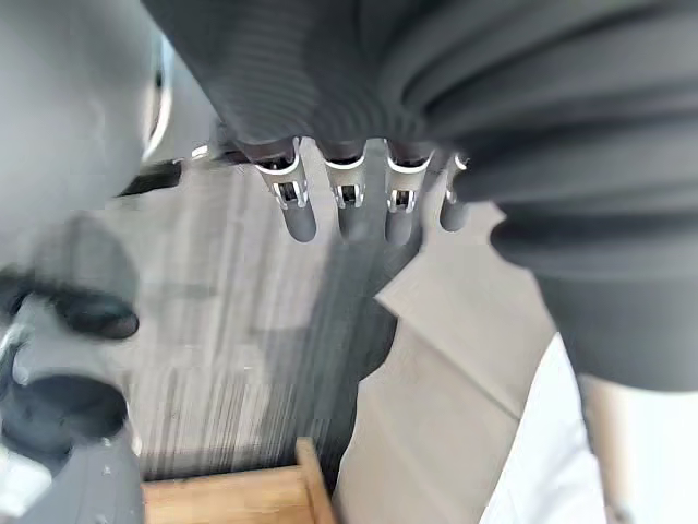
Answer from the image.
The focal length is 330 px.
closest to cam between pixel 278,350 and pixel 476,323?
[1] pixel 476,323 [2] pixel 278,350
[1]
Report the depth value at pixel 425,452.
[1] 30.7 centimetres [2] 62.1 centimetres
[2]
In terms of distance to the camera, which is greater: pixel 345,62 or pixel 408,451?
[1] pixel 408,451 [2] pixel 345,62
[1]
What is the depth value of pixel 672,344?
[1] 3.2 centimetres [2] 6.1 centimetres
[2]
